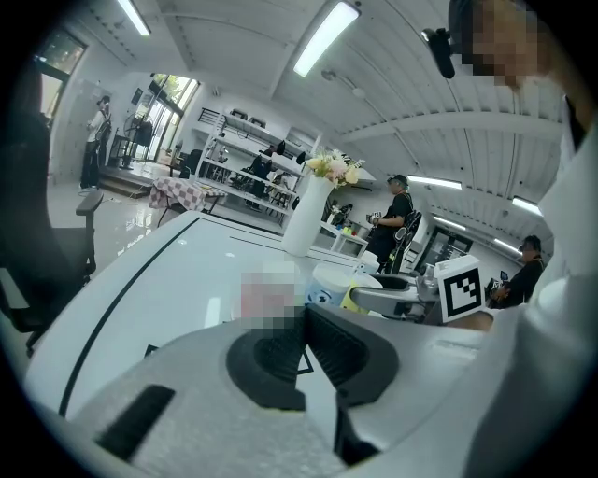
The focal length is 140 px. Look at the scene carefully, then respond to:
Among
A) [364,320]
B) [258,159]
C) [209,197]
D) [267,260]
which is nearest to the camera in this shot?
[364,320]

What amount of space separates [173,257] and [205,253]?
6.1 centimetres

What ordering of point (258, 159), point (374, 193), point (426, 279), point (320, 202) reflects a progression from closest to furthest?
point (426, 279) → point (320, 202) → point (258, 159) → point (374, 193)

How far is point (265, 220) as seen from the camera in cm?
324.8

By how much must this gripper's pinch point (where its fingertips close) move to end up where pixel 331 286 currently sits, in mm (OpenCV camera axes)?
(26, 10, 57)

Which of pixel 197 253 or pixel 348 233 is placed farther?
pixel 348 233

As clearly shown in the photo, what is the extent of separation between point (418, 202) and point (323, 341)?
220.52 inches

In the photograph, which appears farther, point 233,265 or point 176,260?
point 233,265

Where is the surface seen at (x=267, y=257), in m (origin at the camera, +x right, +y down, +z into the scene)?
(-0.090, 0.055, 0.341)

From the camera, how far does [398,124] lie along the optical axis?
1.72m

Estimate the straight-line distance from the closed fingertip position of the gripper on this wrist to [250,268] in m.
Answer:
0.19

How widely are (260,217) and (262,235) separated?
3058 millimetres

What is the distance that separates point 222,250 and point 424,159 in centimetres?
379.9

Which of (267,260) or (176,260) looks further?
(267,260)

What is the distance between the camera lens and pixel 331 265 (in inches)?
18.19

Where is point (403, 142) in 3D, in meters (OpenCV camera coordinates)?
(1.890, -1.775, 2.072)

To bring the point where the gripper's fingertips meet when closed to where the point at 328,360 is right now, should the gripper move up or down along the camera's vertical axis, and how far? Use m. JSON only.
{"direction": "down", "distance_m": 0.037}

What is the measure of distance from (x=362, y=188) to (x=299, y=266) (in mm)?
5751

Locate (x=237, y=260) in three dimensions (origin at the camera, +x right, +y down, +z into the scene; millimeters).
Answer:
(-136, 51, 271)

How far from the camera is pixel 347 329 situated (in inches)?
3.04

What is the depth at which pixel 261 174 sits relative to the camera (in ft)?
8.12

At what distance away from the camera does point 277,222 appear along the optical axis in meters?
3.58

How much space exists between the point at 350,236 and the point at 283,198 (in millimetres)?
2212

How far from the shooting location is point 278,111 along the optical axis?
96.99 inches

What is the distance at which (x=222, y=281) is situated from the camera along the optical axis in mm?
197

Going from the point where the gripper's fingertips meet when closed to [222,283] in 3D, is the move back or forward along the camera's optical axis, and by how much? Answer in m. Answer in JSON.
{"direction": "forward", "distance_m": 0.084}

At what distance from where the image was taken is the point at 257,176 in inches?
97.71
